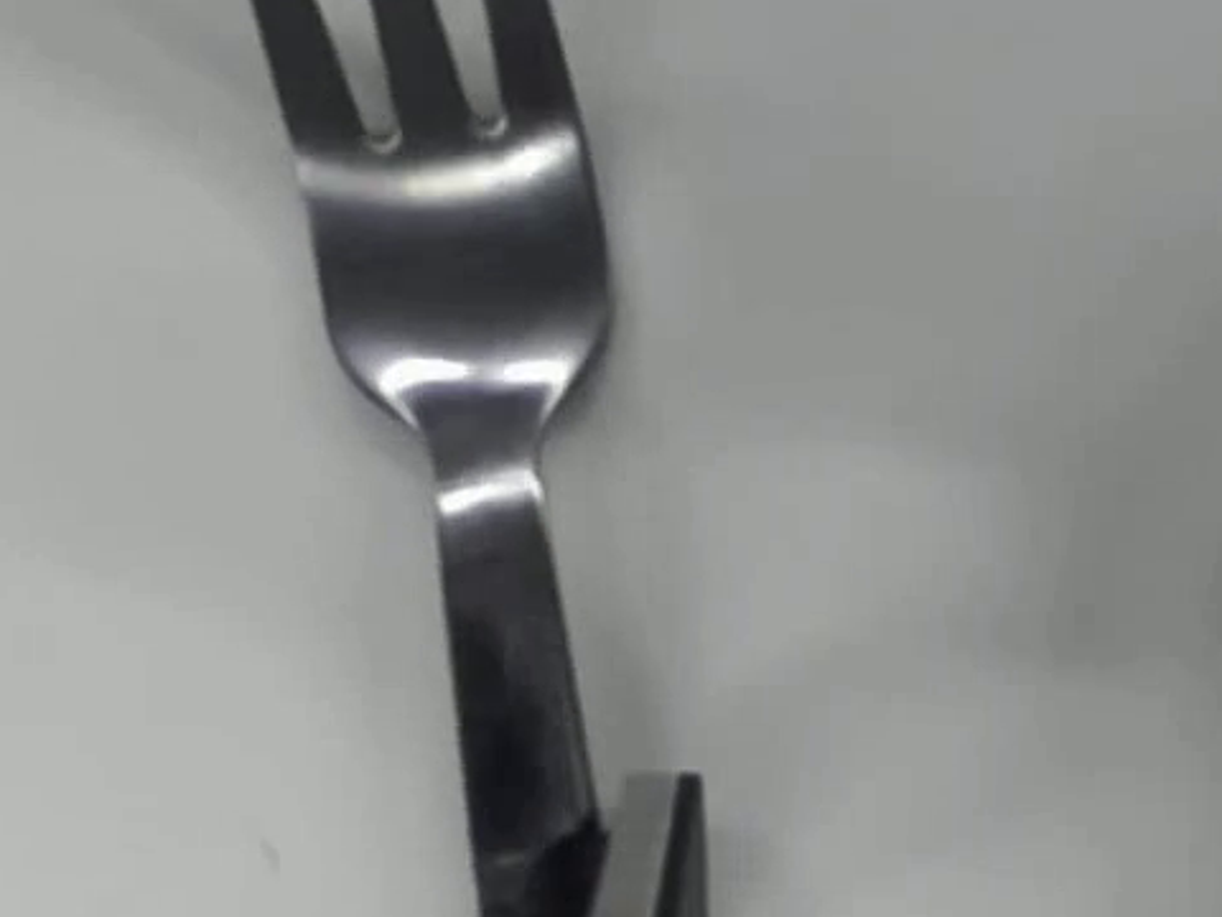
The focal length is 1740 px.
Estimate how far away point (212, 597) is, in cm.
15.8
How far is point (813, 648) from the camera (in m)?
0.158
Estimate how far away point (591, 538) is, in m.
0.157
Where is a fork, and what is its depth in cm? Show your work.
Location: (449, 194)
Edge pixels: (338, 351), (607, 283)
Size in pixels = sqrt((607 - 338)^2 + (351 - 283)^2) = 277 px
Physical size ≈ 2.4 cm
Distance = focal length * physical size / size in pixels = 1740 * 2.4 / 277 = 15.1 cm
